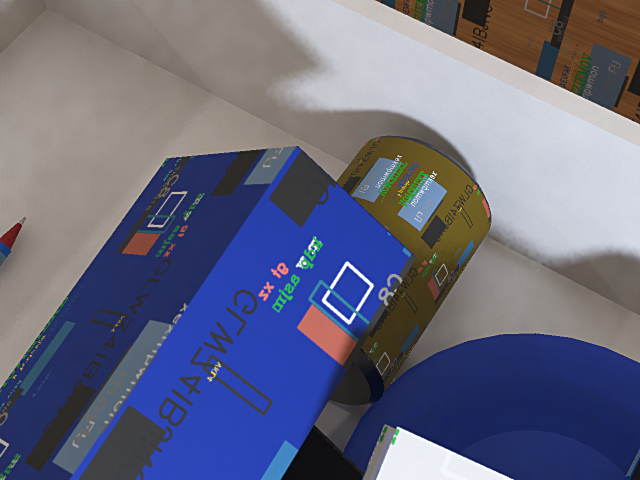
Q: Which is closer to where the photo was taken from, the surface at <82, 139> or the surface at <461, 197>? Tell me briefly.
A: Closer: the surface at <461, 197>
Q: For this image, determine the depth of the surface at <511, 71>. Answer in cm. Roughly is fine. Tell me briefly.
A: Roughly 48 centimetres from the viewpoint.
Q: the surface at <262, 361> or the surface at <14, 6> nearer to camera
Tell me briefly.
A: The surface at <262, 361> is closest.
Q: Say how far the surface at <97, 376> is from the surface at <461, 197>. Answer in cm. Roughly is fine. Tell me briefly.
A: They're about 20 centimetres apart.
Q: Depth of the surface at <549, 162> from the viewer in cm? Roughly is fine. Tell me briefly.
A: The depth is 50 centimetres.
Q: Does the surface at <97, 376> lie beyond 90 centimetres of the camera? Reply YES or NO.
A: NO
